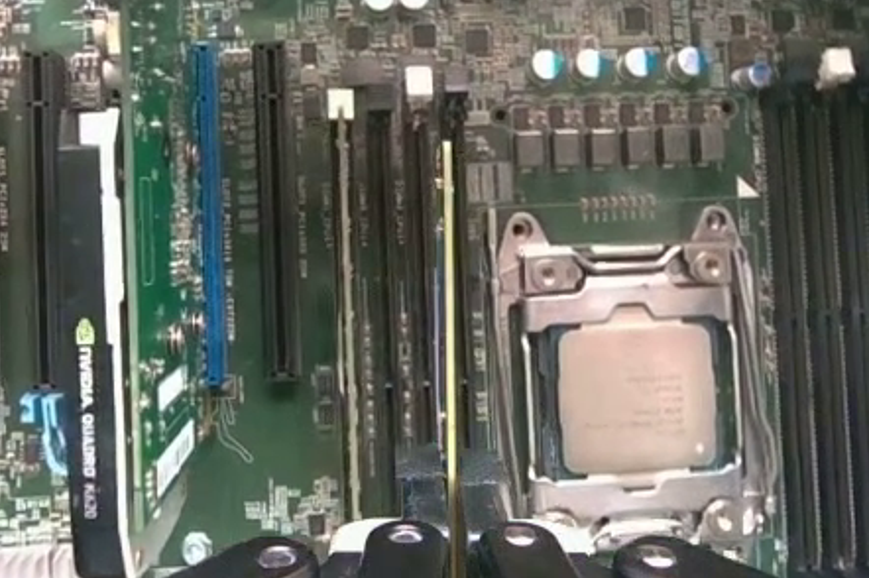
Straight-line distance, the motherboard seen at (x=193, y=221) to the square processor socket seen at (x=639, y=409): 129 millimetres.
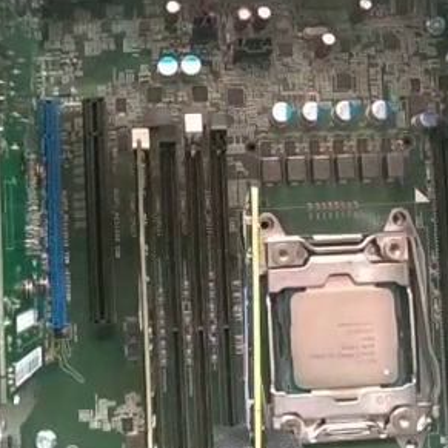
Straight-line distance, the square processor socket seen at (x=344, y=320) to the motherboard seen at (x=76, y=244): 112 millimetres.
